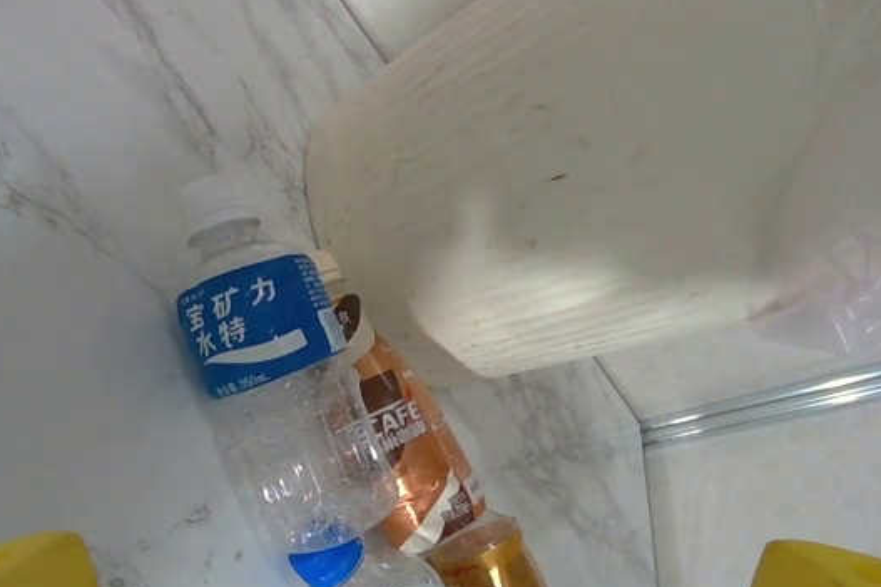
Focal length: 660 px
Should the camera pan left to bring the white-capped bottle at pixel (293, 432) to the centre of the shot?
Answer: Yes.
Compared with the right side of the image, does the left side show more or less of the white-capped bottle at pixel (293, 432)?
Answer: More.
